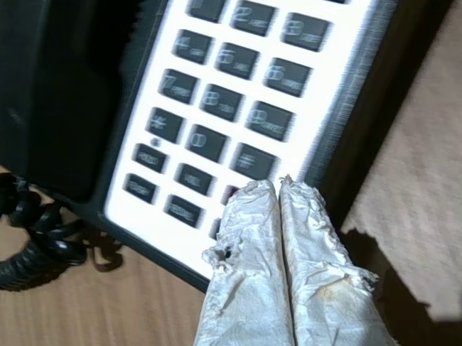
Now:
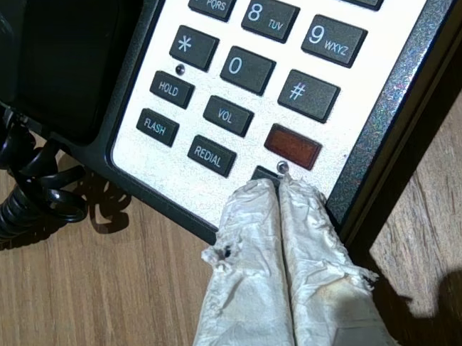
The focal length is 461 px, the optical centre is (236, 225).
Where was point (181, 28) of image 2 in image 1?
[154, 109]
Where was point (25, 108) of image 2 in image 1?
[34, 179]
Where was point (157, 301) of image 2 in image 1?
[153, 329]
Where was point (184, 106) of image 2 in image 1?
[160, 171]
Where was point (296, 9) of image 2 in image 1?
[242, 95]
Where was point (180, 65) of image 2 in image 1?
[155, 138]
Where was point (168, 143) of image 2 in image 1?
[149, 201]
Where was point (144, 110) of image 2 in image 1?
[129, 174]
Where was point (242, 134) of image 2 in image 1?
[206, 194]
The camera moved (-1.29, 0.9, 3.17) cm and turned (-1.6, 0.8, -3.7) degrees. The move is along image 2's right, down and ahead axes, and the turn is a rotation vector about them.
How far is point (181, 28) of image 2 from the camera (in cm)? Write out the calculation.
In image 1: (154, 109)
Lens distortion: small
With the camera's turn undone = (154, 109) rotated by (1.6, -0.8, 3.7) degrees = (155, 90)
Shift in y = 90 − 28 = 62 px
Pixels from centre = 90 − 225 = -135 px
Depth = (focal length × move down − pixels from centre × move ahead) / shift = (461 × 0.9 − (-135) × 3.17) / 62 = (414.9 − (-427.95)) / 62 = 842.85 / 62 = 13.6 cm
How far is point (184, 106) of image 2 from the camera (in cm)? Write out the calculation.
In image 1: (160, 171)
Lens distortion: small
With the camera's turn undone = (160, 171) rotated by (1.6, -0.8, 3.7) degrees = (157, 153)
Shift in y = 153 − 106 = 47 px
Pixels from centre = 153 − 225 = -72 px
Depth = (focal length × move down − pixels from centre × move ahead) / shift = (461 × 0.9 − (-72) × 3.17) / 47 = (414.9 − (-228.24)) / 47 = 643.14 / 47 = 13.7 cm
